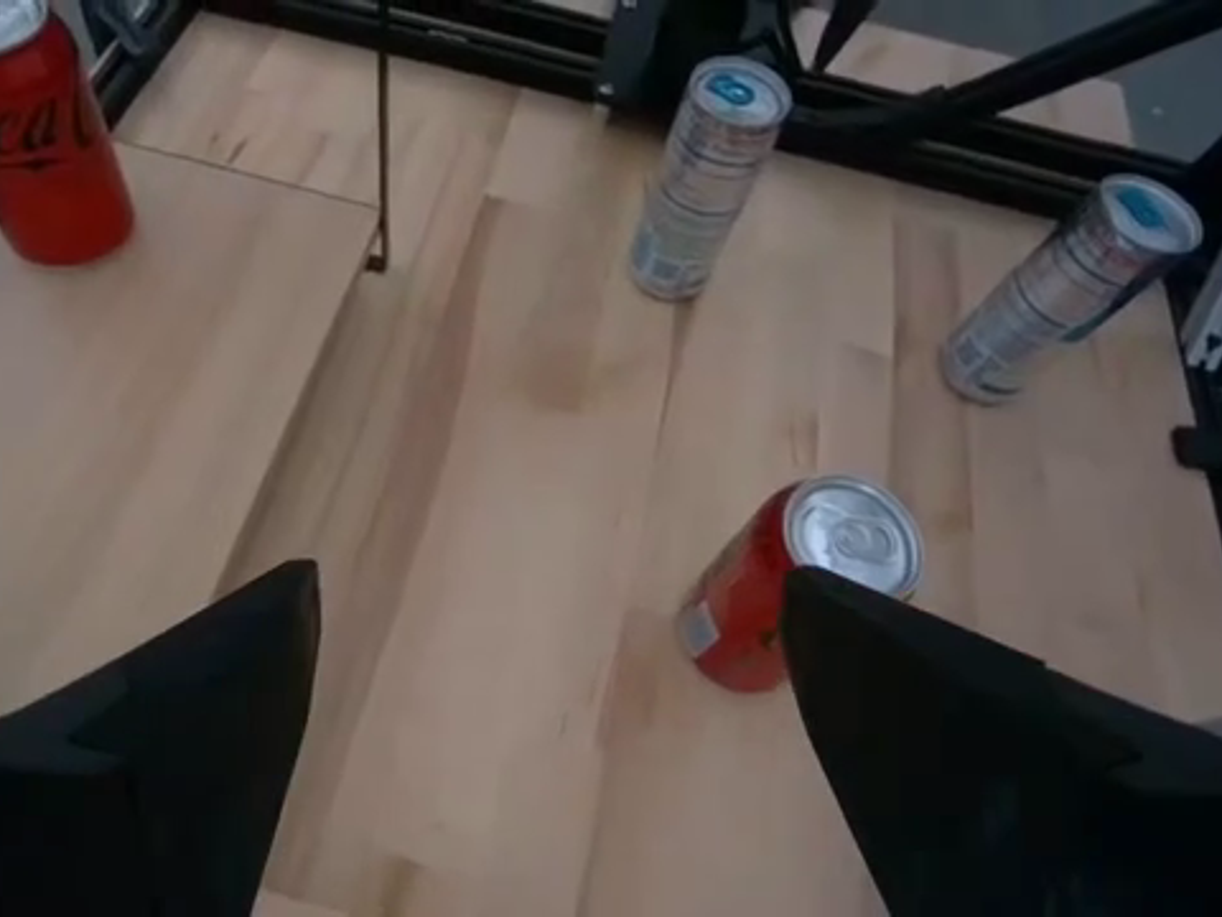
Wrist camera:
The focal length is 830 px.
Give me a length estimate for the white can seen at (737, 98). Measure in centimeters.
Around 13.9 centimeters.
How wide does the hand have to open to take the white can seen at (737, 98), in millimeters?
Around 50 millimeters.
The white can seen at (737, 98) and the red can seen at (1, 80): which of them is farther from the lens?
The white can.
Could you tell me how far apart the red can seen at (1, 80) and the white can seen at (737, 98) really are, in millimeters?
Around 335 millimeters.
